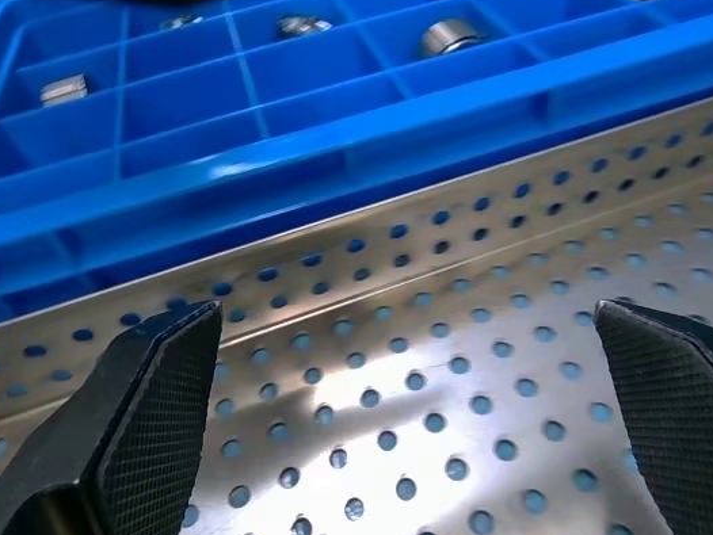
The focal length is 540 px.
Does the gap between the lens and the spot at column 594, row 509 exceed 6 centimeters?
yes
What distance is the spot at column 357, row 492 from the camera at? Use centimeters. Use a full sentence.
The spot at column 357, row 492 appears at a camera distance of 15.1 centimeters.
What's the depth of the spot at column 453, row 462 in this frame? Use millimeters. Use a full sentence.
Looking through the camera, the spot at column 453, row 462 is about 153 millimeters away.
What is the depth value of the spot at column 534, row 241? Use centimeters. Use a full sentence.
The spot at column 534, row 241 is at a depth of 20.5 centimeters.
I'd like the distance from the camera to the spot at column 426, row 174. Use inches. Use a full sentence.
The depth of the spot at column 426, row 174 is 7.1 inches.
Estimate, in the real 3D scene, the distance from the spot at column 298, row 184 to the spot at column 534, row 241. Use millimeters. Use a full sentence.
In the real scene, the spot at column 298, row 184 and the spot at column 534, row 241 are separated by 94 millimeters, point to point.
